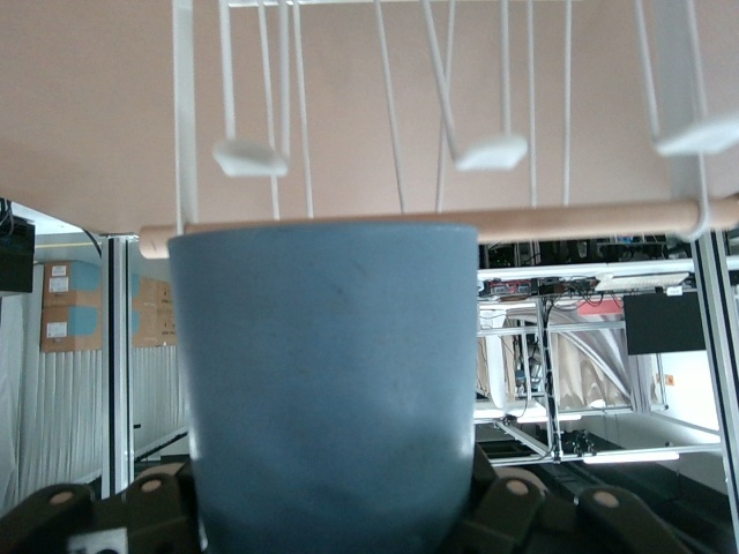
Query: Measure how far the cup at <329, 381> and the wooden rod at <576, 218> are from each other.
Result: 5 inches
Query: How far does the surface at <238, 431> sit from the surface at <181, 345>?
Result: 1 inch
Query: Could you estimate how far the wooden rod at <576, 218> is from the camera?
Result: 7 inches
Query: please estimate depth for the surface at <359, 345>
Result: 4 inches
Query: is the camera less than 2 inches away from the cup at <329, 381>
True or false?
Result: False
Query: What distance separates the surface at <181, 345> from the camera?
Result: 4 inches
